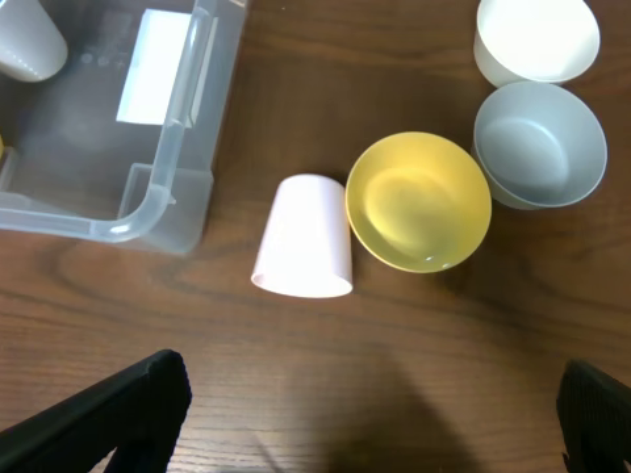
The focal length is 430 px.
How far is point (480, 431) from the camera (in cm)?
34.2
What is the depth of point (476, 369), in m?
0.354
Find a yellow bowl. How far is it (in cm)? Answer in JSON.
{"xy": [418, 192], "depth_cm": 38.9}
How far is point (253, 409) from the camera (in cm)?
33.4
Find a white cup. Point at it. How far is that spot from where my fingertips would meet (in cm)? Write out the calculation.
Where the fingertips would meet: at (365, 391), depth: about 9.5 cm
White cup: at (305, 267), depth: about 29.7 cm
Forward = object depth - fingertip depth = 29.7 - 9.5 = 20.2 cm
Right of the fingertips: about -4.2 cm
Down from the fingertips: about -1.2 cm
Distance = sqrt(forward^2 + right^2 + down^2) = sqrt(20.2^2 + (-4.2)^2 + (-1.2)^2) = 20.7 cm
